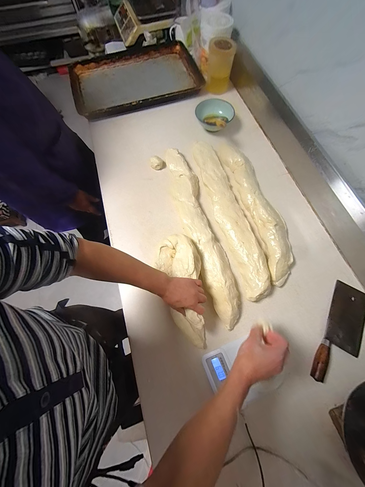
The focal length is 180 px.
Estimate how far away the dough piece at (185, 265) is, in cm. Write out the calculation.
Edges: (186, 235), (193, 343)
True size ~ 31.4 cm
Size in pixels = sqrt((193 - 186)**2 + (343 - 235)**2) = 108 px
Distance from the camera = focal length * true size / size in pixels = 180 * 31.4 / 108 = 52.3 cm
